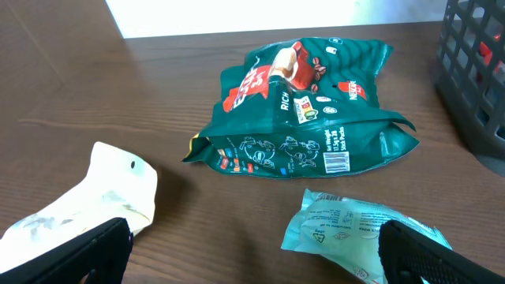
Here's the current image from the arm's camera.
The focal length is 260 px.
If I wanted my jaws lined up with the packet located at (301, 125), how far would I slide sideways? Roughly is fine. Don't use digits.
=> right by forty-three millimetres
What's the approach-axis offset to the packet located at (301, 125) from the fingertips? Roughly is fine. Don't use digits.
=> one hundred forty-four millimetres
